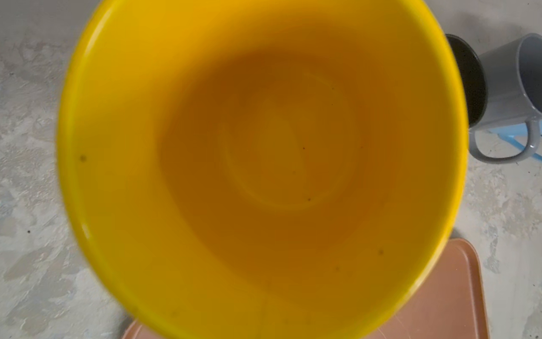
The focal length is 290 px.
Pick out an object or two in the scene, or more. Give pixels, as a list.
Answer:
- grey mug (521, 84)

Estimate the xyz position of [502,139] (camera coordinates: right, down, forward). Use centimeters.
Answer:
(33.9, -4.1, 38.2)

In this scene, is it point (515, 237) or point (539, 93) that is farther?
point (515, 237)

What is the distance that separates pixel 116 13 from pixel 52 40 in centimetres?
23.7

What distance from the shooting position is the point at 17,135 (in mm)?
227

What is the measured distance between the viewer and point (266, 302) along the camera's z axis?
7.1 centimetres

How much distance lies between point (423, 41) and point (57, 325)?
28.3cm

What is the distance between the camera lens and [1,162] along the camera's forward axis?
22.4 centimetres

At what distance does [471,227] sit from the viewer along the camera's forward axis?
35.5cm

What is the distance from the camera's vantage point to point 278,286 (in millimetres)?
76

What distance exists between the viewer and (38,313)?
9.00 inches

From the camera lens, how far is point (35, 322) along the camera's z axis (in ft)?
0.748

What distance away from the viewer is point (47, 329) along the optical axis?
0.754ft

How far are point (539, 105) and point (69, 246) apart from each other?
17.58 inches

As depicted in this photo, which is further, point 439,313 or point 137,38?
point 439,313

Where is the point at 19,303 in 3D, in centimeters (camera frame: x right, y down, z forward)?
(-17.0, 8.4, 22.6)

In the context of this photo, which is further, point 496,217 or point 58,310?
point 496,217

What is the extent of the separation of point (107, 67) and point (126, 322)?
233 millimetres
